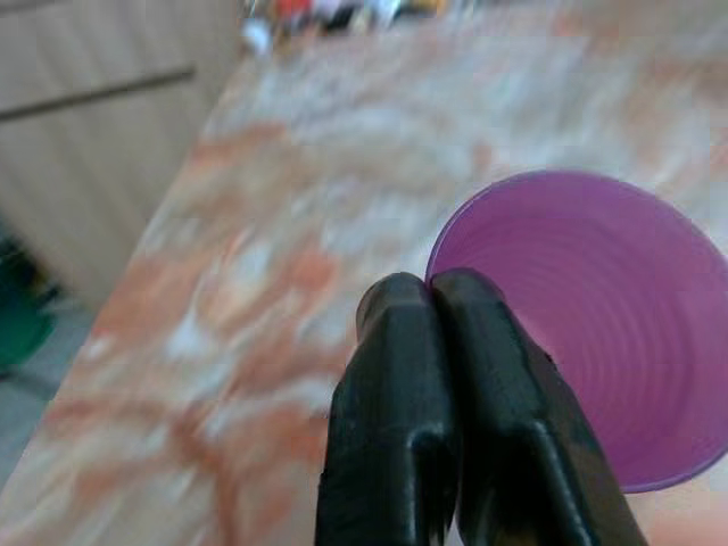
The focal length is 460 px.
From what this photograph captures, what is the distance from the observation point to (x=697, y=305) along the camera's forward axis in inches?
4.81

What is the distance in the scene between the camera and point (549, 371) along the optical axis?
66 millimetres

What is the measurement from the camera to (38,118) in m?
0.913

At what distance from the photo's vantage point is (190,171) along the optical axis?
502 mm

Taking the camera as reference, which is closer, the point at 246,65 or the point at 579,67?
the point at 579,67

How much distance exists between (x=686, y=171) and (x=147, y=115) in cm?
92.9

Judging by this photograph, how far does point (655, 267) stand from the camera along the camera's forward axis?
0.131 metres

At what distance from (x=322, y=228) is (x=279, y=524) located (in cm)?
22.5

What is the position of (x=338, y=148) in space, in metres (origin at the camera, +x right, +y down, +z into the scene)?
(-0.031, -0.130, 0.478)

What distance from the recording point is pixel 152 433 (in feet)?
0.847

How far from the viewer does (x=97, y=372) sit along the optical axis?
0.301 m

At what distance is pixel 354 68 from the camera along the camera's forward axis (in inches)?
26.04

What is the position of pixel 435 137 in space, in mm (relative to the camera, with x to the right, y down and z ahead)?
(67, -135, 456)

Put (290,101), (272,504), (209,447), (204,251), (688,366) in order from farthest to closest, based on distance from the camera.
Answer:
(290,101), (204,251), (209,447), (272,504), (688,366)

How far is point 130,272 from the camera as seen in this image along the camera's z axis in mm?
381

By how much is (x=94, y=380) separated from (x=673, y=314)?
0.319m

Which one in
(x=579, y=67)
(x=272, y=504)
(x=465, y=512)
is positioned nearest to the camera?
(x=465, y=512)

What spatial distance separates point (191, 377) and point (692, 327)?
25.9 centimetres

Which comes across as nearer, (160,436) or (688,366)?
(688,366)

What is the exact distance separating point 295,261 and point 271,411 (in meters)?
0.128

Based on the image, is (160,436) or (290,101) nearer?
(160,436)

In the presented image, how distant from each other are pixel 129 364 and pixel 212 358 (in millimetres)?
60

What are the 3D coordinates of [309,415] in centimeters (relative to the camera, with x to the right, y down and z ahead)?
(-3.1, 7.8, 24.9)
